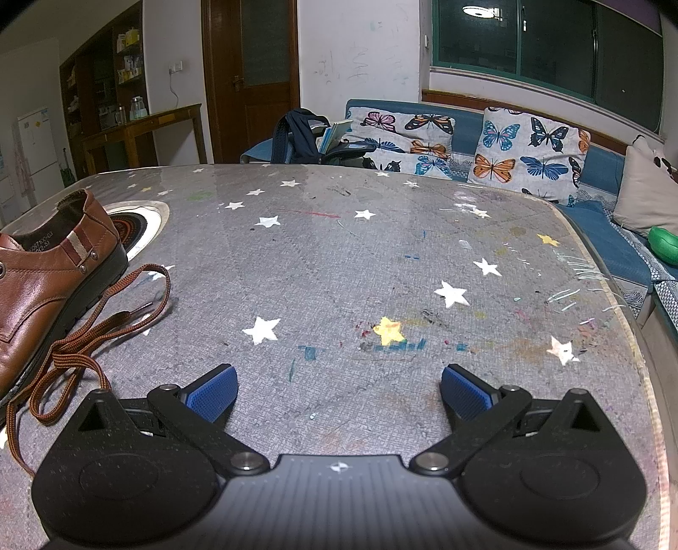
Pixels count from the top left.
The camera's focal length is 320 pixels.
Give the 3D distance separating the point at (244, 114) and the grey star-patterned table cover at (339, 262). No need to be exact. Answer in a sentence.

In the real scene, the point at (244, 114) and the grey star-patterned table cover at (339, 262) are separated by 255 centimetres, point to point.

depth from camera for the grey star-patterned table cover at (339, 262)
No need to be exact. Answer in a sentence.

In camera coordinates, the grey star-patterned table cover at (339, 262) has a depth of 24 centimetres.

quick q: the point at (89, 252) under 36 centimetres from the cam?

Yes

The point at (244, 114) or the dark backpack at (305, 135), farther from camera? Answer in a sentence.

Of the point at (244, 114) and the dark backpack at (305, 135), the one with the larger depth is the point at (244, 114).

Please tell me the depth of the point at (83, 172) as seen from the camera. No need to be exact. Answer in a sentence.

From the lens, the point at (83, 172) is about 300 centimetres away.

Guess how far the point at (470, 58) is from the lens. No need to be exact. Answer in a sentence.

In camera coordinates, the point at (470, 58) has a depth of 165 centimetres.

